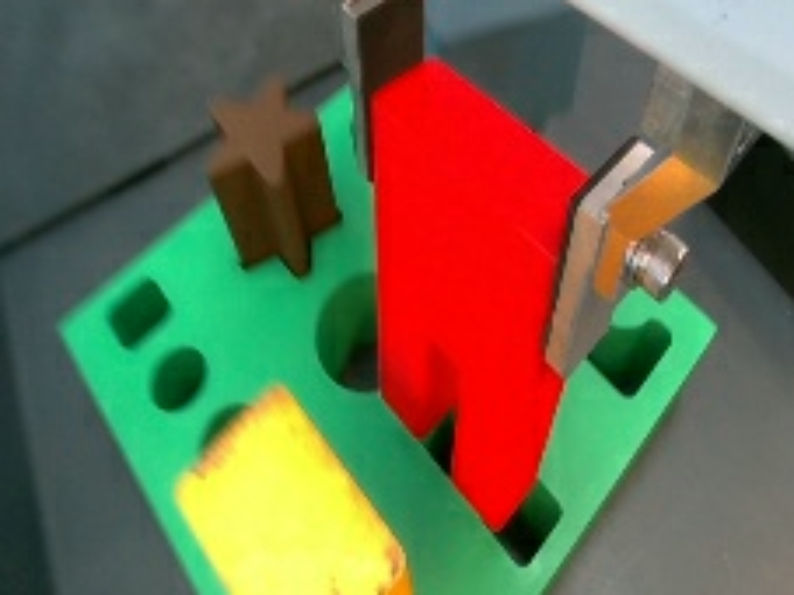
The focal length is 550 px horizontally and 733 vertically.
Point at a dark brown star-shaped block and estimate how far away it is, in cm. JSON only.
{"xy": [267, 173], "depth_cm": 24.0}
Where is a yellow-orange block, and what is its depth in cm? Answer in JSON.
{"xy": [316, 575], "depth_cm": 11.7}
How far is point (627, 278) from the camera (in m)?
0.106
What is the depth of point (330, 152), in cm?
31.5
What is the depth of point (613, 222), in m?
0.102
